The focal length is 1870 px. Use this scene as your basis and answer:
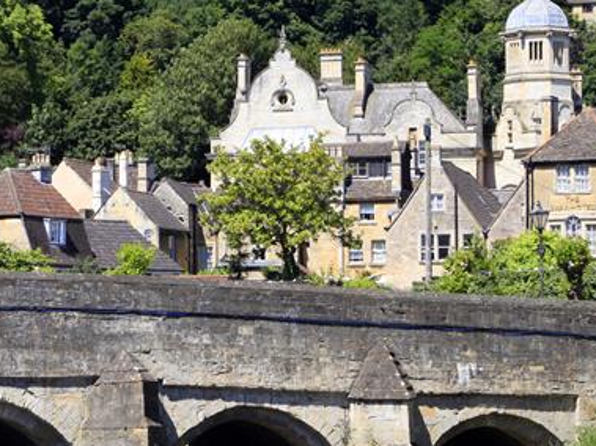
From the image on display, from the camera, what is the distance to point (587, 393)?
36.0 meters

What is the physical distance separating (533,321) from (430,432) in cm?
300

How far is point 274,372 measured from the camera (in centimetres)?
3371

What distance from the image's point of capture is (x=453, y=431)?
35286 mm

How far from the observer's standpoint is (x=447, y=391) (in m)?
35.1

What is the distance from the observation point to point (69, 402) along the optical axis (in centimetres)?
3212

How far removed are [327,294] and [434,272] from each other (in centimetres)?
3665

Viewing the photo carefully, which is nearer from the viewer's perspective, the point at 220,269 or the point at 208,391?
the point at 208,391

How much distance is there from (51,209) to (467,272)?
14495 millimetres

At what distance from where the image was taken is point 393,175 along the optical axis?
251ft

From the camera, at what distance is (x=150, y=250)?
201 feet

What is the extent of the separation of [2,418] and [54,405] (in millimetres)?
908

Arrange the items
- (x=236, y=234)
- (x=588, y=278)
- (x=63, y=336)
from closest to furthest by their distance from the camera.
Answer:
(x=63, y=336) < (x=588, y=278) < (x=236, y=234)

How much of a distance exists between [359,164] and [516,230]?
704 inches

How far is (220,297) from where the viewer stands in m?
33.2

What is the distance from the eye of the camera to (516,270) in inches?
1920

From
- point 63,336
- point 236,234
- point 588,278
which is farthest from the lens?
point 236,234

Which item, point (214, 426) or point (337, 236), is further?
point (337, 236)

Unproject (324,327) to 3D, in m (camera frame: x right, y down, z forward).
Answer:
(0.49, 1.91, 34.31)

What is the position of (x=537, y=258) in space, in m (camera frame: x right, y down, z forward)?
(6.29, 0.93, 49.53)

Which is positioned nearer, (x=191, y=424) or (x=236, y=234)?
(x=191, y=424)

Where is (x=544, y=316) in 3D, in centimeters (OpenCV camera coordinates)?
(468, 178, 3571)

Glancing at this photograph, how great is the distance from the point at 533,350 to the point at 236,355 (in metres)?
6.07
